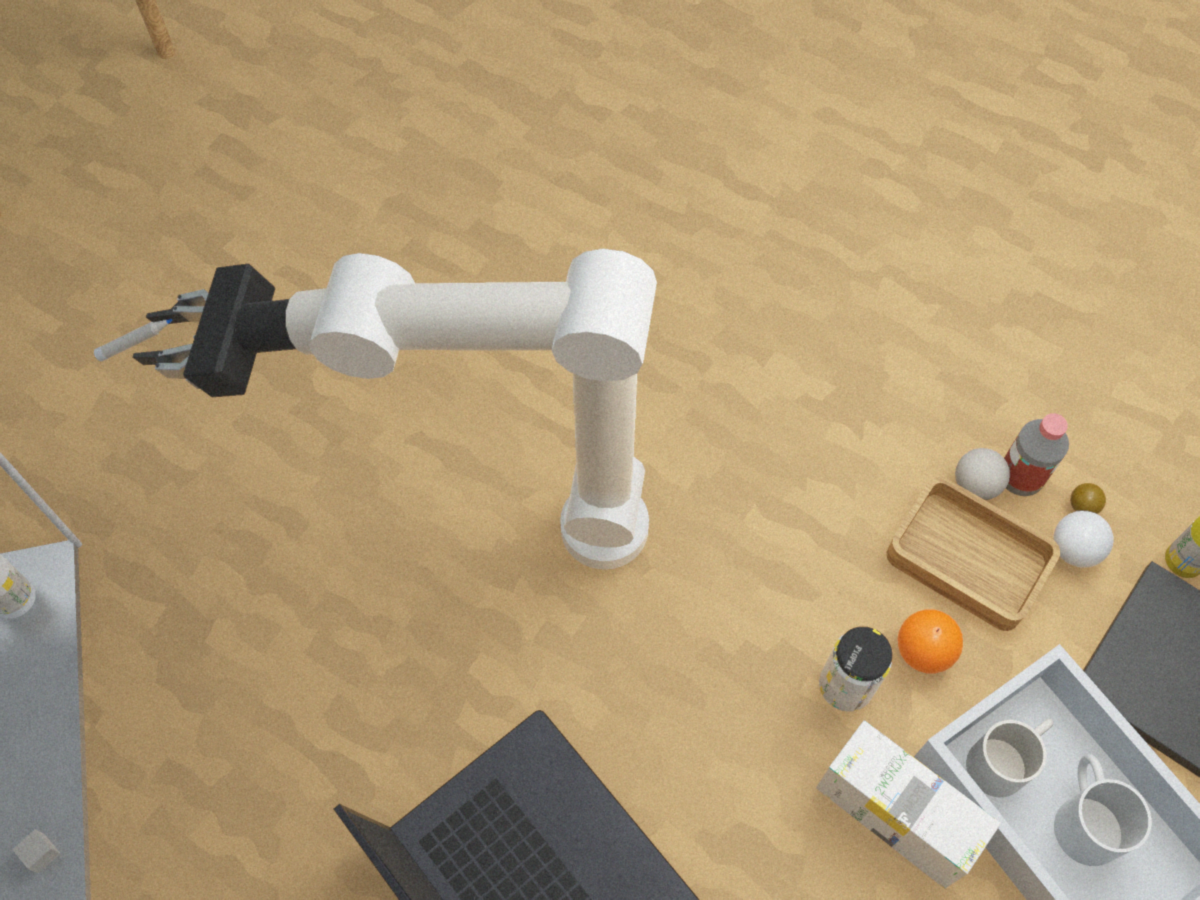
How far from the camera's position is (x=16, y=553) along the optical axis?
5.262 feet

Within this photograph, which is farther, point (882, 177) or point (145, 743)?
point (882, 177)

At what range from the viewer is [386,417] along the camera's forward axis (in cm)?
171.3

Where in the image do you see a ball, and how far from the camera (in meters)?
[1083,539], 1.560 meters

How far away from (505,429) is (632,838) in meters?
0.56

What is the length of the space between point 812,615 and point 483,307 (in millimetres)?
632

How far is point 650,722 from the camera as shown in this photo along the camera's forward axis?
152.2cm

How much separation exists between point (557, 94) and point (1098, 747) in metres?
1.20

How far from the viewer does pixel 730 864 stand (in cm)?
144.7

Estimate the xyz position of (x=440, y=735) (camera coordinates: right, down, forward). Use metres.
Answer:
(-0.188, 0.337, 1.515)

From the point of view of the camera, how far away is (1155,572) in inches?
62.48

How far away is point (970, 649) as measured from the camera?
1.56 m

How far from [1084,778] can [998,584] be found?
25.4 centimetres

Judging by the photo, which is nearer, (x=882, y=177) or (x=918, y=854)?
(x=918, y=854)

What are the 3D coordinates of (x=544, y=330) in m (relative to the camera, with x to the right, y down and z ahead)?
(-0.051, -0.111, 1.188)

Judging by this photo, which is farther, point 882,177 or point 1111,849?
point 882,177

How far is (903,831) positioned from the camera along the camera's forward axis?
4.548 feet

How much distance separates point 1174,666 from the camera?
60.29 inches
